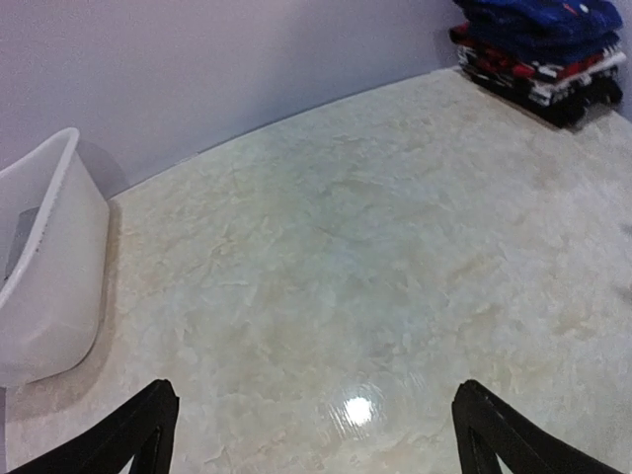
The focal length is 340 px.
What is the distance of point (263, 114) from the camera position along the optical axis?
0.55 meters

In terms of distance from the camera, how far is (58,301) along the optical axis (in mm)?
266

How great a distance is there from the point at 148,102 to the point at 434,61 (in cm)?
53.9

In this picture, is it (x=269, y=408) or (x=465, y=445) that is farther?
(x=269, y=408)

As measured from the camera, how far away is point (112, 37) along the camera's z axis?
14.27 inches

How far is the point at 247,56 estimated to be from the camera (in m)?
0.47

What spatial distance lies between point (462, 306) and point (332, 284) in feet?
0.42

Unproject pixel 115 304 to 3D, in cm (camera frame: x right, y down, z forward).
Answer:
(-24.3, 8.9, 35.7)

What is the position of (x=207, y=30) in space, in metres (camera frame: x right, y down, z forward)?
(-0.155, -0.296, 0.417)

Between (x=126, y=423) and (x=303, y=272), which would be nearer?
(x=126, y=423)

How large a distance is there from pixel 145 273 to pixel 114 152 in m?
0.24

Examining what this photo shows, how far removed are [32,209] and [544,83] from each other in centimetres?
82.6

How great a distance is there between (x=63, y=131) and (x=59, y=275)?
25.1cm

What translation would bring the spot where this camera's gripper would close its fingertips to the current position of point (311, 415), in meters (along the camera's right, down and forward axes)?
(-0.002, 0.098, 0.156)

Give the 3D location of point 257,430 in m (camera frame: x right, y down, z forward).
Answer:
(-0.047, 0.166, 0.246)

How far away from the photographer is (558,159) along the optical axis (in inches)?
14.90

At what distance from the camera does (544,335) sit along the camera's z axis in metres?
0.25

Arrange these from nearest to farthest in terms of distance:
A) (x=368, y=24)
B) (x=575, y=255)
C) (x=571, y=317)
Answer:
(x=571, y=317) < (x=575, y=255) < (x=368, y=24)

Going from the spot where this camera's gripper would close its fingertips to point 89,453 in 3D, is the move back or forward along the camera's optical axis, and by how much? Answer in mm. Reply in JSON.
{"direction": "back", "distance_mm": 42}

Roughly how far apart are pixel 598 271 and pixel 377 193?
0.28m

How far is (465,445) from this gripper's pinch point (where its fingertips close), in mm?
49

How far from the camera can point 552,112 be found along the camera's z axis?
0.41 meters

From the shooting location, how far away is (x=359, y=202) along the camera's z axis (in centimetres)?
38.9

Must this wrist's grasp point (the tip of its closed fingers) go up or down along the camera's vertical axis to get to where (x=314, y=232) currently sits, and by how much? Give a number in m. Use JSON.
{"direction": "up", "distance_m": 0.052}

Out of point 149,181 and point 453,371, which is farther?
point 149,181

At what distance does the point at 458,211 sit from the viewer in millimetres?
354

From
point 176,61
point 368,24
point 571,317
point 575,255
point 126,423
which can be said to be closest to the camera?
point 126,423
